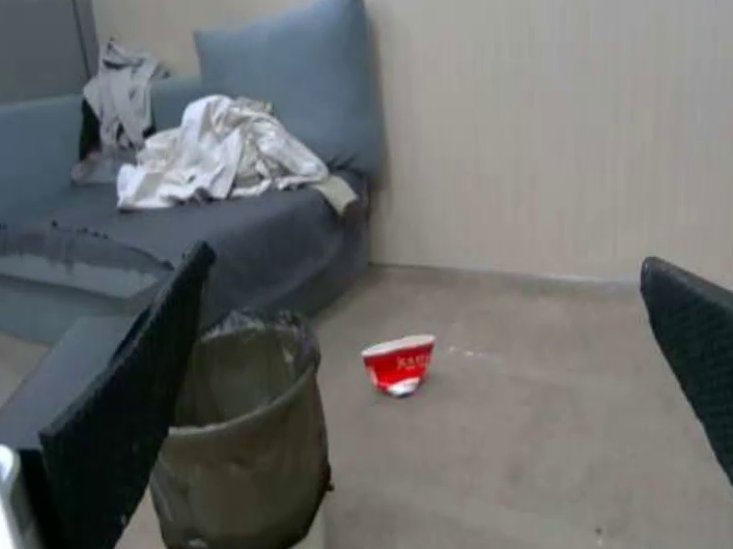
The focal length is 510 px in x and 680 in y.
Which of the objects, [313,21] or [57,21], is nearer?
[313,21]

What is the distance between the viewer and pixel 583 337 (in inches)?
45.21

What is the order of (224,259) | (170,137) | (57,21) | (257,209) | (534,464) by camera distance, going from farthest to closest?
1. (57,21)
2. (170,137)
3. (257,209)
4. (224,259)
5. (534,464)

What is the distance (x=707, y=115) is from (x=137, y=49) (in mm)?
2042

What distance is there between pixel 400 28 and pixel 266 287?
0.719 meters

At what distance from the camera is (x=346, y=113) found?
152.7cm

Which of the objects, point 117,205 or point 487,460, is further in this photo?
point 117,205

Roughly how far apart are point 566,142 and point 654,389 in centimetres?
59.3

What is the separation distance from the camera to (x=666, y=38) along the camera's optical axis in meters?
1.180

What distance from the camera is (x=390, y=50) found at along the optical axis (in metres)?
1.548

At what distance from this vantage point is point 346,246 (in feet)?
5.042

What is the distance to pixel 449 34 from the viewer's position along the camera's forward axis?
1.446 metres

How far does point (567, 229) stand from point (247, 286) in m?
0.873

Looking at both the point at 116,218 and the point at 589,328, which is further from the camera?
the point at 116,218

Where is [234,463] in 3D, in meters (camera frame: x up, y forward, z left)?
(-0.163, 0.582, 0.150)

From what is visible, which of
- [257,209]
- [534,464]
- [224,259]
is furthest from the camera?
[257,209]

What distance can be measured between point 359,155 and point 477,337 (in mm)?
586

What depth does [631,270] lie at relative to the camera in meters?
1.340

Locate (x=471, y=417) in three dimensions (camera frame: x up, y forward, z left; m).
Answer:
(-0.209, 0.965, -0.202)

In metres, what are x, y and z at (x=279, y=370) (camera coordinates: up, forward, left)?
(-0.108, 0.764, 0.130)

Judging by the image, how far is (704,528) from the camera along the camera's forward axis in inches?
26.44

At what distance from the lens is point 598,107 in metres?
1.289

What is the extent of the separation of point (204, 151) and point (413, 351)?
2.556 ft
